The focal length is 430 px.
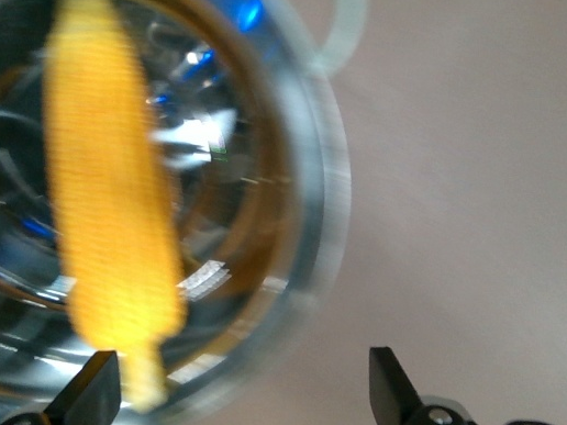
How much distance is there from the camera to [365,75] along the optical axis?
298 mm

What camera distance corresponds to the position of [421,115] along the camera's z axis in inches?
12.38

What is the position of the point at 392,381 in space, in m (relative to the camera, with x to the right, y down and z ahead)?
(0.032, 0.049, 0.125)

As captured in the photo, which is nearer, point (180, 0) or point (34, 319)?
point (180, 0)

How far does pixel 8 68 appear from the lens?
217 millimetres

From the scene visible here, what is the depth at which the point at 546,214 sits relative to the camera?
1.185 ft

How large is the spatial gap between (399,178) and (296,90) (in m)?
0.184

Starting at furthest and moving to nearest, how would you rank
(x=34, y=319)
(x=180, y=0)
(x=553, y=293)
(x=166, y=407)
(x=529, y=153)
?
(x=553, y=293)
(x=529, y=153)
(x=34, y=319)
(x=166, y=407)
(x=180, y=0)

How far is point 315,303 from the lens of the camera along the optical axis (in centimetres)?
35.4

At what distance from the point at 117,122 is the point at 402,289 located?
0.858 feet

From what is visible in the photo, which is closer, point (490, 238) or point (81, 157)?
point (81, 157)

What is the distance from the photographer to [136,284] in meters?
0.220

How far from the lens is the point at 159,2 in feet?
0.631

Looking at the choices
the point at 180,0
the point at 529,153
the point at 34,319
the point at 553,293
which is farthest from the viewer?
the point at 553,293

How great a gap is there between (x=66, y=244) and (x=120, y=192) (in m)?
0.040

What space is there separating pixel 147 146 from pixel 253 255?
0.083 m

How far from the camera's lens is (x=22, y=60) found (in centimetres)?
21.8

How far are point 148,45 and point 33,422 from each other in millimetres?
181

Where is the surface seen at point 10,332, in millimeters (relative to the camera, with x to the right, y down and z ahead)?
(-157, 69, 241)

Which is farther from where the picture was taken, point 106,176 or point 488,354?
point 488,354

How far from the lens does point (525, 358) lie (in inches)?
16.22

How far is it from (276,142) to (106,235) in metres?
0.103

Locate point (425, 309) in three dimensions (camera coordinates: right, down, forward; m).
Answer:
(0.124, 0.084, 0.374)
